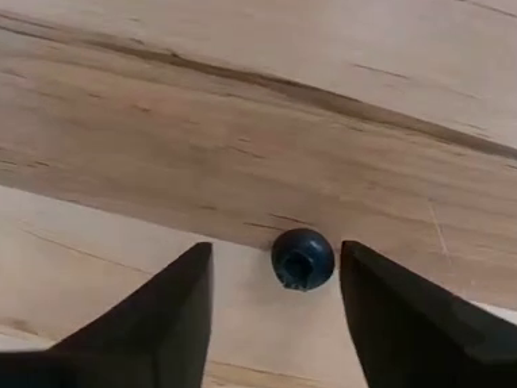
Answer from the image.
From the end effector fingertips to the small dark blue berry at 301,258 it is 0.4 cm.
